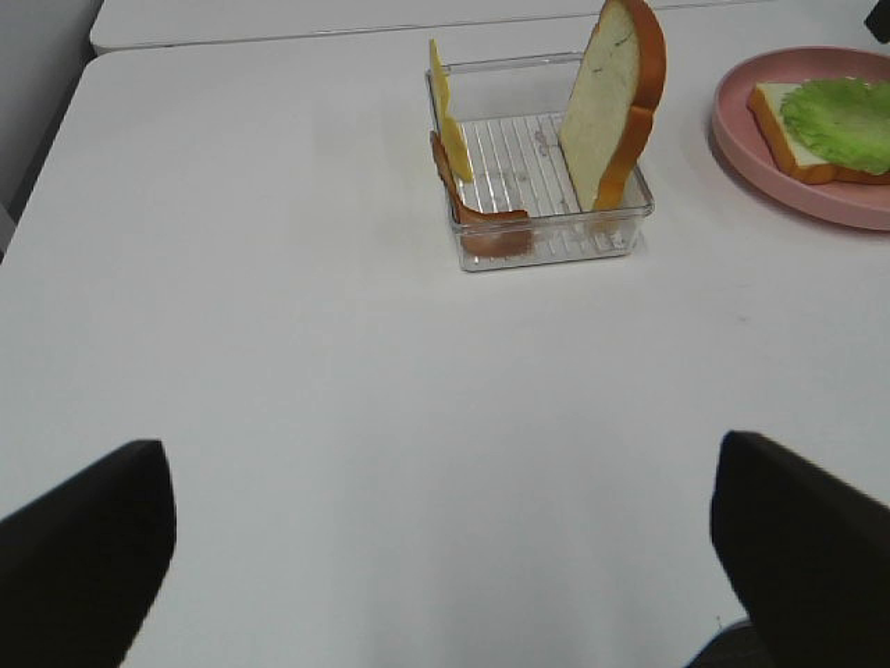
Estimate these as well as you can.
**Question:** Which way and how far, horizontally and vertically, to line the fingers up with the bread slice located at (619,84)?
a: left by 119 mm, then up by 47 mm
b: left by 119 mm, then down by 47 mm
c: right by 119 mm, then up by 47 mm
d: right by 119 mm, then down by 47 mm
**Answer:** c

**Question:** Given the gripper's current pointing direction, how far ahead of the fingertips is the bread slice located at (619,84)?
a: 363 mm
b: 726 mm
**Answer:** a

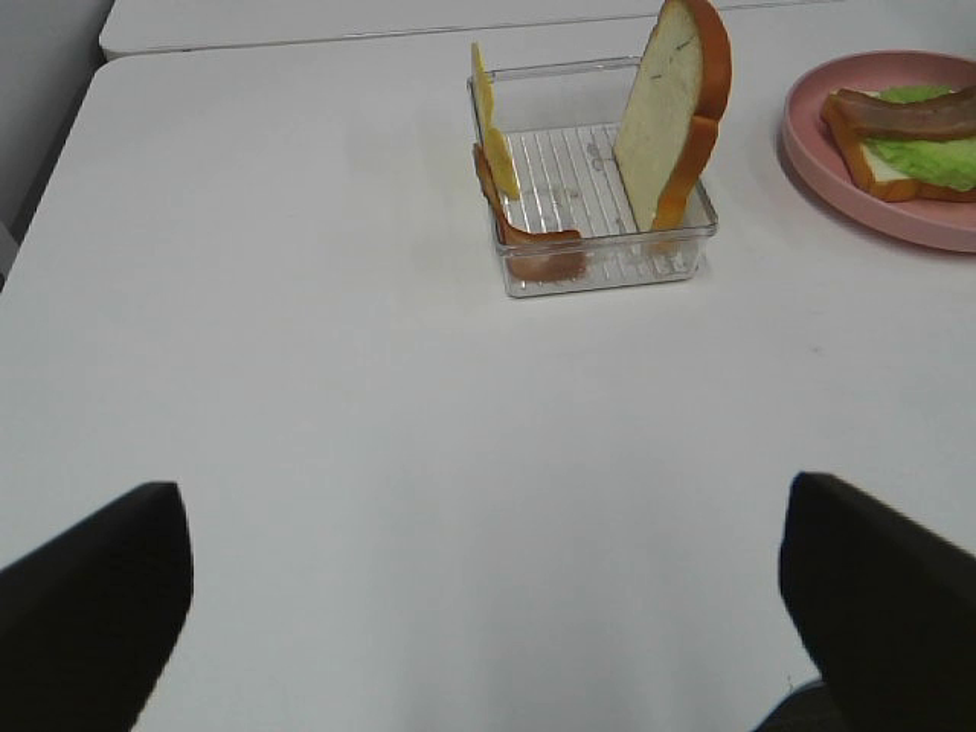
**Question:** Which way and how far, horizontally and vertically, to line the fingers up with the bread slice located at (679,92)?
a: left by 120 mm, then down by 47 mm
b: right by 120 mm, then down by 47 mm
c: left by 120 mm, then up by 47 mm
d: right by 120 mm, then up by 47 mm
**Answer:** d

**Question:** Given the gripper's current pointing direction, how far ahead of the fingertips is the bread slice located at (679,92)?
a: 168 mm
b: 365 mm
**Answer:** b

